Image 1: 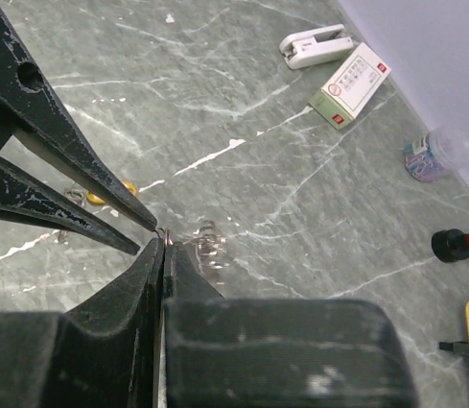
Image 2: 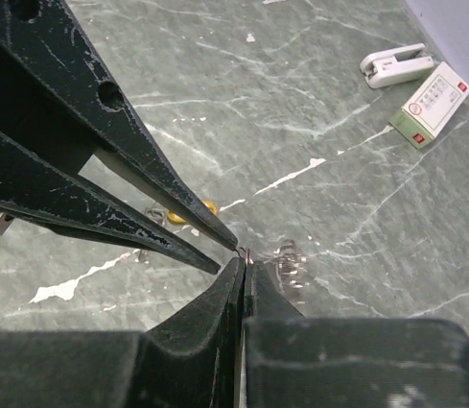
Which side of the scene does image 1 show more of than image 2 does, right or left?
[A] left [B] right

B

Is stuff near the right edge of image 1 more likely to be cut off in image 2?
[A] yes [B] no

A

